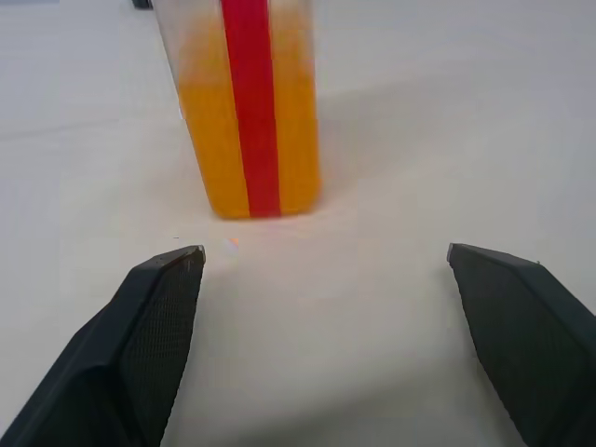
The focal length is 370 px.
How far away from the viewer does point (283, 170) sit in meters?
0.12

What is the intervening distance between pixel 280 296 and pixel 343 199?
47 mm

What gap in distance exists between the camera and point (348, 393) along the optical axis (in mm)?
89

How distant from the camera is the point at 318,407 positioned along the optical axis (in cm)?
8.8

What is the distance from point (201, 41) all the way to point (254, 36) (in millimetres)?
14

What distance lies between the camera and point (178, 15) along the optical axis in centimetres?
9.4

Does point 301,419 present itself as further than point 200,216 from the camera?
No

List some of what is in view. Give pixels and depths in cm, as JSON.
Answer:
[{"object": "bottle", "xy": [247, 103], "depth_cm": 10.8}]

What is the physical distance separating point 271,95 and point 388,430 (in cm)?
9.2

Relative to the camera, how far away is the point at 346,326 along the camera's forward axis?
0.10 meters

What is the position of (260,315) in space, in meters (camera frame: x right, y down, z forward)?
(-0.011, 0.025, 0.104)

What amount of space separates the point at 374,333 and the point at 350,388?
0.02m

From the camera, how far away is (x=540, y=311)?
66 mm

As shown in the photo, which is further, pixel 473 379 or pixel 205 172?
pixel 205 172

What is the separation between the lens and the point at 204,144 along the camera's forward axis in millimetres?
116

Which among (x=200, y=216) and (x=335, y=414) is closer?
(x=335, y=414)

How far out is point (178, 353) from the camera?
7.9 cm

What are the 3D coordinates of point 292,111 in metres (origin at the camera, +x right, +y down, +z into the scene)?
(-0.001, -0.034, 0.111)
